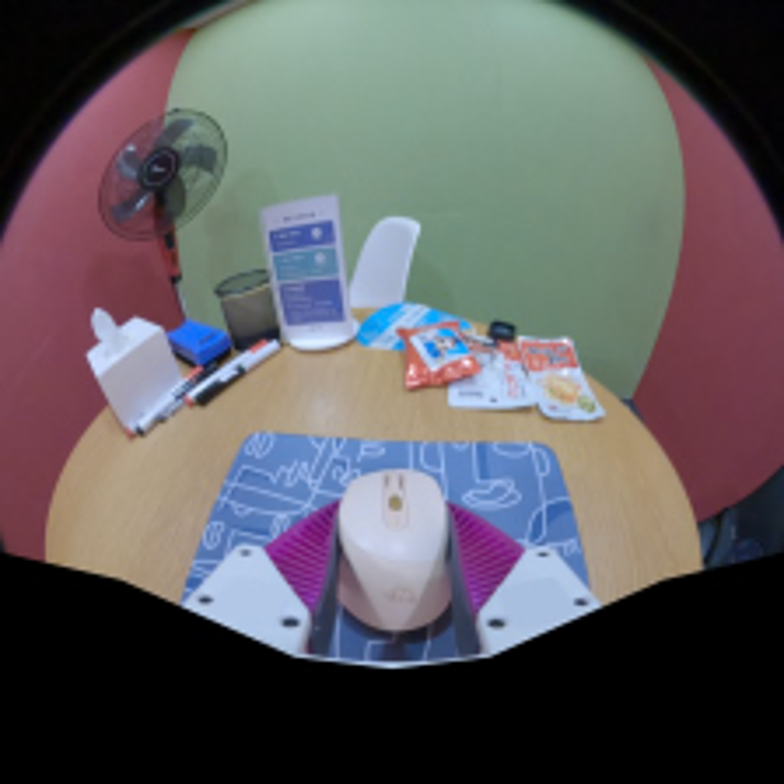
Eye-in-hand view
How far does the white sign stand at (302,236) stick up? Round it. It stands 8 inches high.
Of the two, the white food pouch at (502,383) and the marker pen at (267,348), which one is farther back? I'd go with the marker pen.
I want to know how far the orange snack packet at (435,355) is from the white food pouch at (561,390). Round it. About 6 inches.
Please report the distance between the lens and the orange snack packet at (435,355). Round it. That's 14 inches.
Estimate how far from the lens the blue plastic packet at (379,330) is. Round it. 17 inches.
